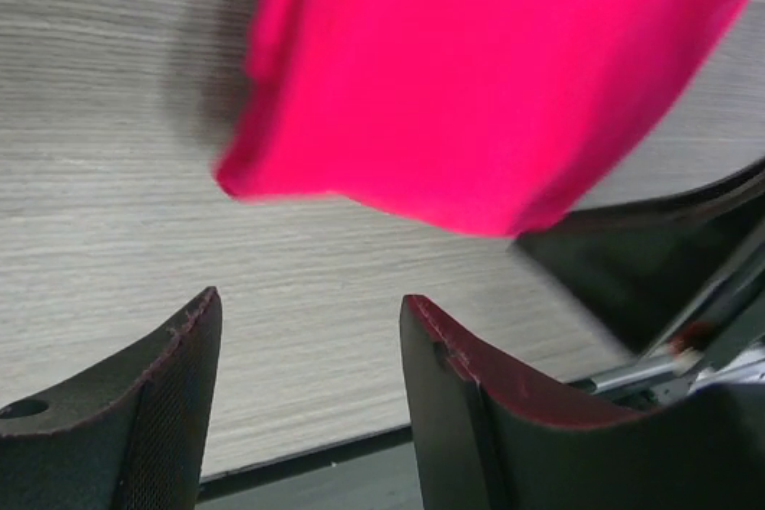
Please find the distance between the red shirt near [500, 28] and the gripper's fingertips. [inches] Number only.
5
